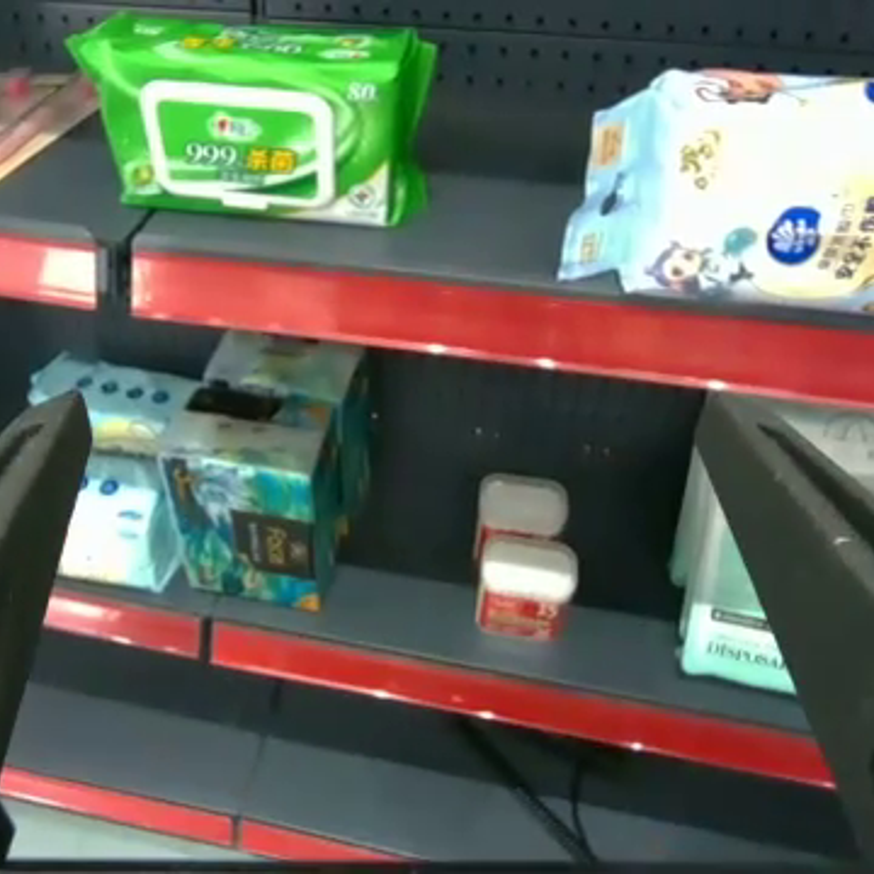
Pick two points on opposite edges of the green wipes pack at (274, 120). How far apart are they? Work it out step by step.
True size ≈ 18.5 cm
Edge pixels: (103, 110), (416, 129)
Apparent size = sqrt((416 - 103)^2 + (129 - 110)^2) = 314 px
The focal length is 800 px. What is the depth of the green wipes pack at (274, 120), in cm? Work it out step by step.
Depth = focal length * true size / apparent size = 800 * 18.5 / 314 = 47.1 cm
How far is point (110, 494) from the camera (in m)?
0.711
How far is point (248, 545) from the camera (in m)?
0.687
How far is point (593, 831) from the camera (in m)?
0.931
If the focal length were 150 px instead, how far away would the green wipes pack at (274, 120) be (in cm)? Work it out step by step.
Depth = focal length * true size / apparent size = 150 * 18.5 / 314 = 8.8 cm
